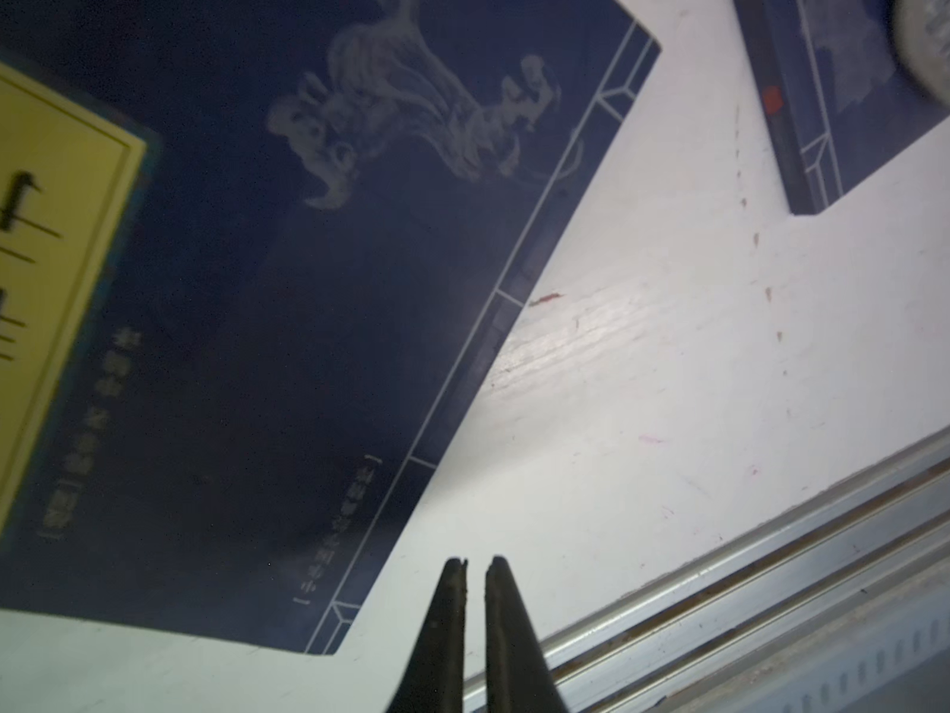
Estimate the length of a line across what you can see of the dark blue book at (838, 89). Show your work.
Real size ~ 4.1 cm
Edge pixels: (764, 110), (905, 72)
Size in the image = sqrt((905 - 764)**2 + (110 - 72)**2) = 146 px
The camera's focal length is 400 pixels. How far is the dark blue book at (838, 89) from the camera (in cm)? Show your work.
Distance from the camera = focal length * real size / size in the image = 400 * 4.1 / 146 = 11.2 cm
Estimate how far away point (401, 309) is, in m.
0.103
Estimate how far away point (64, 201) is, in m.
0.081
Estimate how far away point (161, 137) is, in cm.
8.1
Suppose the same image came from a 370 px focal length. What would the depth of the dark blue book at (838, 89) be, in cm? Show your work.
Distance from the camera = focal length * real size / size in the image = 370 * 4.1 / 146 = 10.4 cm
